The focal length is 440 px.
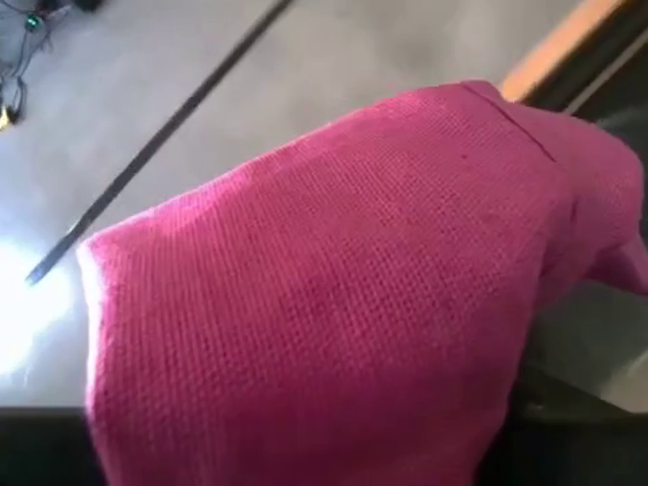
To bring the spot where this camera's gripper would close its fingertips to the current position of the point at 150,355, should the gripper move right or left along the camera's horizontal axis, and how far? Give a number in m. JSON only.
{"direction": "left", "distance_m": 0.025}

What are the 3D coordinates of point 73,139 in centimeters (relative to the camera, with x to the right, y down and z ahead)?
(-114.7, -47.3, 191.1)

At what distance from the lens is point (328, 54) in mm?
1457

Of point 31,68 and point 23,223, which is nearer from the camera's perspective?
point 23,223

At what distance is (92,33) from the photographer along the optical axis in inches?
82.69

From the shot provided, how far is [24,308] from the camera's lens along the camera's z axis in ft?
5.683

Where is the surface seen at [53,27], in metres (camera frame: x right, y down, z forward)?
(-1.484, -1.181, 2.276)

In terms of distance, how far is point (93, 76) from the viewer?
78.25 inches

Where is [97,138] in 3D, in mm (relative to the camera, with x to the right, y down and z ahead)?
(-992, -458, 1840)

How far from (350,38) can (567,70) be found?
1.298 metres

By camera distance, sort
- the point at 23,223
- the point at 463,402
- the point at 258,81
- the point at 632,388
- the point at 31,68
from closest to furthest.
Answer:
the point at 463,402
the point at 632,388
the point at 258,81
the point at 23,223
the point at 31,68

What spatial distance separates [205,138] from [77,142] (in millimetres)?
755

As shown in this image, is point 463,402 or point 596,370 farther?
point 596,370

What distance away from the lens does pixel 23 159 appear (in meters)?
2.030

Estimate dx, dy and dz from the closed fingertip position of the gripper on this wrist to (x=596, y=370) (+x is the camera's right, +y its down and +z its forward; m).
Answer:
(0.141, 0.047, 0.130)

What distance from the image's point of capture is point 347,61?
141.9cm

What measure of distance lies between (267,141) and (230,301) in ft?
4.768

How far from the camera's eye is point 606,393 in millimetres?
236

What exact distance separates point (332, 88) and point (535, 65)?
1198mm

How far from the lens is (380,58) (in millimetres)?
1372

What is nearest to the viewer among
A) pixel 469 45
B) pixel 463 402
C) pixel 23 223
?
pixel 463 402

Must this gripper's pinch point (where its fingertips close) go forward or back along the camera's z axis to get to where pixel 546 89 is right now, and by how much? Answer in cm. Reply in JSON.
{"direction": "forward", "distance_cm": 16.5}

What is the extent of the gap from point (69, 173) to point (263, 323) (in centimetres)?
214.0

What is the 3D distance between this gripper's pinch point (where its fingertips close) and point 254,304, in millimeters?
51

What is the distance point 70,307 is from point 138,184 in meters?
0.548

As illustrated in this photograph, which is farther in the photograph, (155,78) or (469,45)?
(155,78)

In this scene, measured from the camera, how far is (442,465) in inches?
2.63
